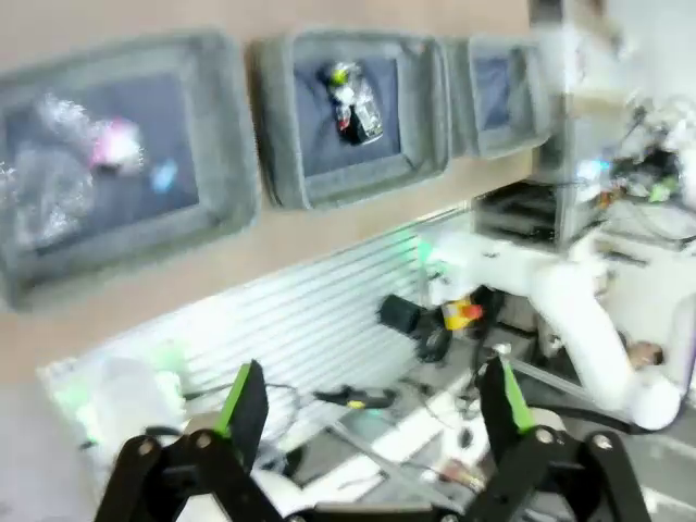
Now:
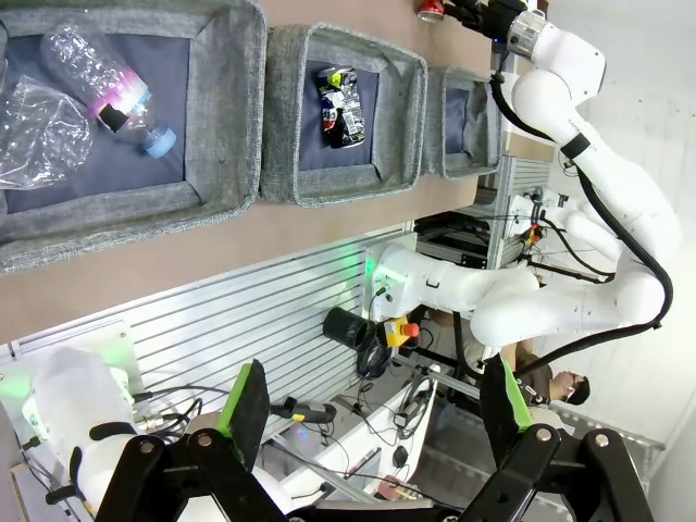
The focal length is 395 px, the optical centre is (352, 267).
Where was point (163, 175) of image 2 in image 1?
[177, 200]
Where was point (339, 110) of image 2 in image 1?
[351, 107]
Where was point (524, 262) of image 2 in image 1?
[597, 229]
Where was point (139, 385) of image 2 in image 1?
[191, 385]
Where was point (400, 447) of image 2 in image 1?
[466, 428]
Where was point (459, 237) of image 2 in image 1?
[532, 205]
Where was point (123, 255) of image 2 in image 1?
[150, 277]
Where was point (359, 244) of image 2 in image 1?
[410, 229]
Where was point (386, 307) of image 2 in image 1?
[444, 290]
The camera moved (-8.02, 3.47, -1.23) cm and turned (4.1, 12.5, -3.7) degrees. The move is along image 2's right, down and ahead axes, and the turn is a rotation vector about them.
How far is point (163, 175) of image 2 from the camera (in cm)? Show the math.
In image 1: (177, 200)
Lens distortion: too large to triangulate
Estimated depth: about 37.9 cm
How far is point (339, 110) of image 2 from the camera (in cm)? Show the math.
In image 1: (351, 107)
Lens distortion: too large to triangulate
Estimated depth: about 51.4 cm
